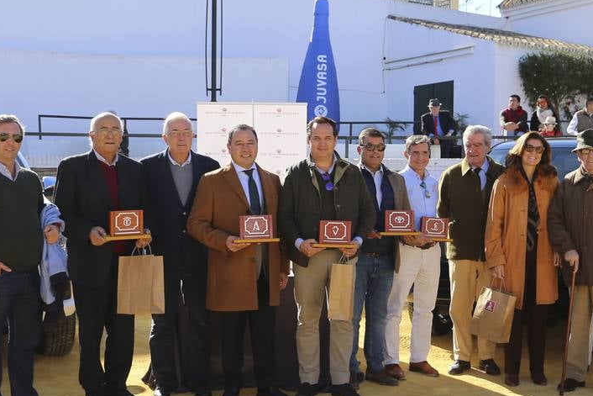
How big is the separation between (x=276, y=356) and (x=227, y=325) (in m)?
0.58

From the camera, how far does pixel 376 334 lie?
6785 millimetres

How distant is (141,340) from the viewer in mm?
8500

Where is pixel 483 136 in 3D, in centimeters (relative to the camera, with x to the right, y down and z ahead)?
(148, -49, 691)

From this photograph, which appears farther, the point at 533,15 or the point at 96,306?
the point at 533,15

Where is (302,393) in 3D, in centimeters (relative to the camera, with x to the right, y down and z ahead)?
(4, 138, 615)

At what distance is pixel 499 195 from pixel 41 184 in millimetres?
3259

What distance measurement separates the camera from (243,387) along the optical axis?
258 inches

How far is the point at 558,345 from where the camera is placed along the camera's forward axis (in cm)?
802

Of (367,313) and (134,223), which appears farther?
(367,313)

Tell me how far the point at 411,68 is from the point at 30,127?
9.82 meters

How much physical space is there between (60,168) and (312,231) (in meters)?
1.71

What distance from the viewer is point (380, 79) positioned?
2463 cm

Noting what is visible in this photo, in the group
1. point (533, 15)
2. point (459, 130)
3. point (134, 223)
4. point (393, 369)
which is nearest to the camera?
point (134, 223)

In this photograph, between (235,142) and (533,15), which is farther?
(533,15)

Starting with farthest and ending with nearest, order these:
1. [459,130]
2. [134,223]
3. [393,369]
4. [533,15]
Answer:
[533,15]
[459,130]
[393,369]
[134,223]

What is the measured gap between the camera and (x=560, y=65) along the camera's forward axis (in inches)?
829

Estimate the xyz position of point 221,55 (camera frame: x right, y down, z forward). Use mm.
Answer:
(-1690, -3214, 20261)

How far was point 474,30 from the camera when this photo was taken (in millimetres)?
24211

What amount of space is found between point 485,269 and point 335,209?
1457mm

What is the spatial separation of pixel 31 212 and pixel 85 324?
84 centimetres

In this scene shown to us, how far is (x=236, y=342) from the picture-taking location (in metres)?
6.07

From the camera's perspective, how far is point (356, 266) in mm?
6467
